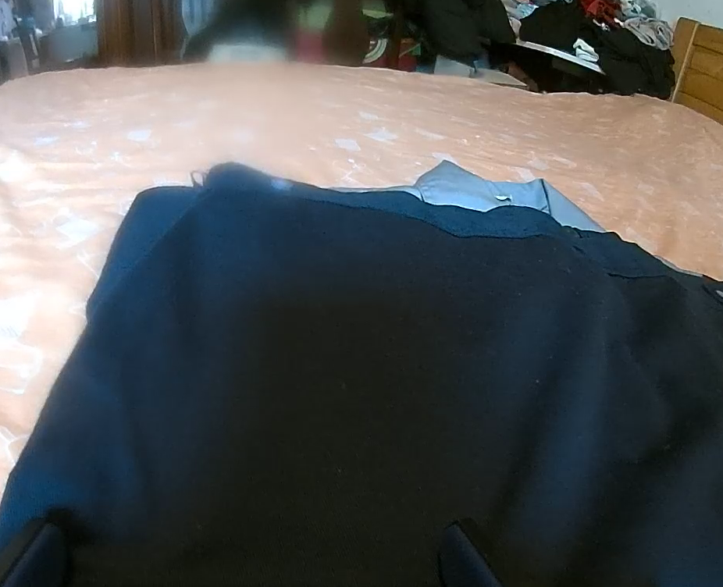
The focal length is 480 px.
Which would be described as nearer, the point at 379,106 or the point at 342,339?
the point at 342,339

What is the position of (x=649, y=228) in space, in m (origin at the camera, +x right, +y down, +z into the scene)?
(0.321, -0.088, 0.471)

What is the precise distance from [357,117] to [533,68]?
111.7cm

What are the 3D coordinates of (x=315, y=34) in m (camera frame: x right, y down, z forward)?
(-0.104, -0.888, 1.489)

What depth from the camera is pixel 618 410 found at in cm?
17.8

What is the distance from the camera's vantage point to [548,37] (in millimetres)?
1327

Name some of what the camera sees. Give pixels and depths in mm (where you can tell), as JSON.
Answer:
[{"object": "grey-blue collar", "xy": [486, 192]}, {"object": "navy garment", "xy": [377, 371], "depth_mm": 182}]

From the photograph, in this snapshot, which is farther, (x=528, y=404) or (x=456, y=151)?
(x=456, y=151)

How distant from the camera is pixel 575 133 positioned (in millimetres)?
826

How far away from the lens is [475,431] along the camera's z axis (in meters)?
0.165

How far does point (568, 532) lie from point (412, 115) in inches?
24.02

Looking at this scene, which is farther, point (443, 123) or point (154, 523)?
point (443, 123)

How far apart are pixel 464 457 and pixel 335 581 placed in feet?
0.217

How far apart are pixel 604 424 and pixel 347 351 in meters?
0.108

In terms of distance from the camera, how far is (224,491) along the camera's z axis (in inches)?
4.85

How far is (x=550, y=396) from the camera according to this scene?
0.181 m

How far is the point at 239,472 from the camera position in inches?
5.13

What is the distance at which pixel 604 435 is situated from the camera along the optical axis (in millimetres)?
166
